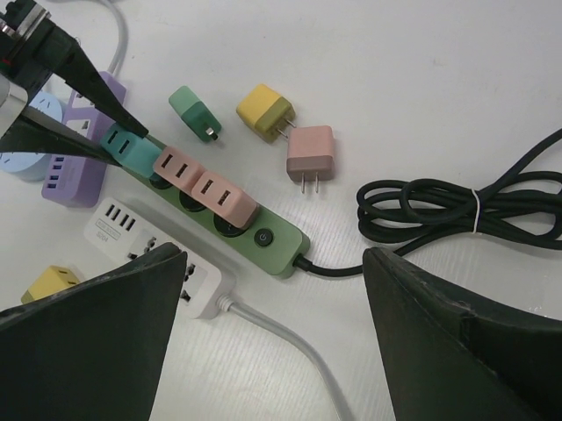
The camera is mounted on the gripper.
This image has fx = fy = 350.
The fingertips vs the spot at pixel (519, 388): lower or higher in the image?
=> The fingertips are higher in the image.
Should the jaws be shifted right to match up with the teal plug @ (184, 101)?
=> no
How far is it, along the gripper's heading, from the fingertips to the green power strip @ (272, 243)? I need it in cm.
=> Approx. 8.1 cm.
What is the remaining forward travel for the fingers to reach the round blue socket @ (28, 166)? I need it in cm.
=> That'd be 20.4 cm.
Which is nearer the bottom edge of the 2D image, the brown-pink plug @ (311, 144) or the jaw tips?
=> The jaw tips are nearer the bottom of the 2D image than the brown-pink plug @ (311, 144).
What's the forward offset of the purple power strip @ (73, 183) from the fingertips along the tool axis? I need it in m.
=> Roughly 0.170 m.
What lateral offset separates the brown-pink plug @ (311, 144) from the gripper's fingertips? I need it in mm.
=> 31 mm to the right to line up with the brown-pink plug @ (311, 144).
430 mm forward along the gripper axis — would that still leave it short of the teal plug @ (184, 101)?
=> no
